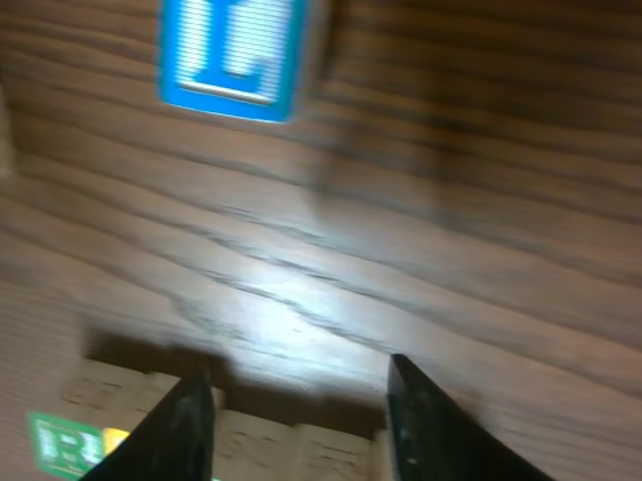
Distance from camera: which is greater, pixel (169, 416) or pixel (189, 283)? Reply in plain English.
Pixel (189, 283) is the farther one.
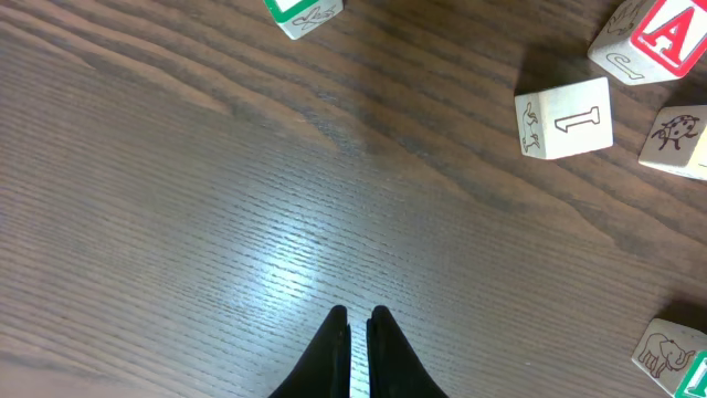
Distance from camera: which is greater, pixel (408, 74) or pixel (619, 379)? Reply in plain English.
Pixel (619, 379) is the farther one.
